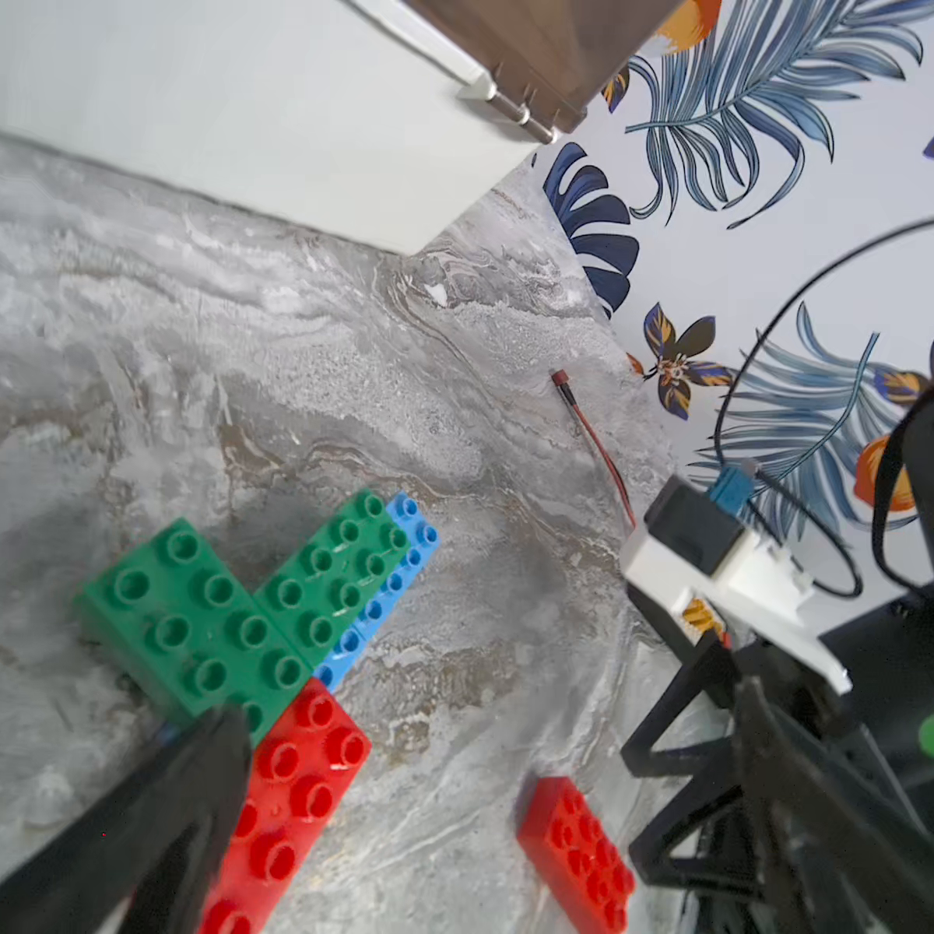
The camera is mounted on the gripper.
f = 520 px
Whats the length of the green brick at [170, 611]
A: 101 millimeters
B: 61 millimeters
B
depth of the green brick at [170, 611]
A: 226 millimeters
B: 339 millimeters
C: 150 millimeters
C
The scattered lego at [590, 880] — depth?
A: 661 millimeters
B: 405 millimeters
C: 249 millimeters
C
